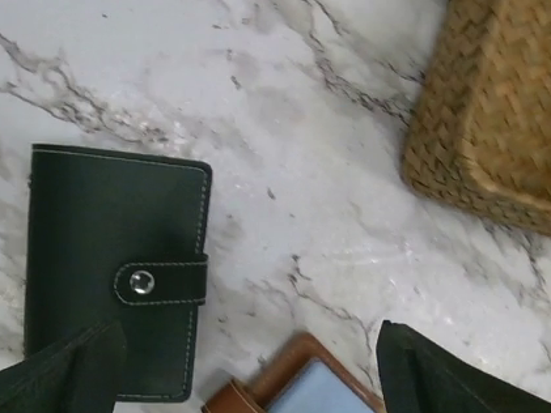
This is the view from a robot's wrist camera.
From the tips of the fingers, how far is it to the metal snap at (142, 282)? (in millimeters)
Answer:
Approx. 78 mm
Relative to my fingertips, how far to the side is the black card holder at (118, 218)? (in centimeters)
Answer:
5.6 cm to the left
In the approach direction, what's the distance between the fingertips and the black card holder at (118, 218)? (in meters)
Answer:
Approx. 0.069 m
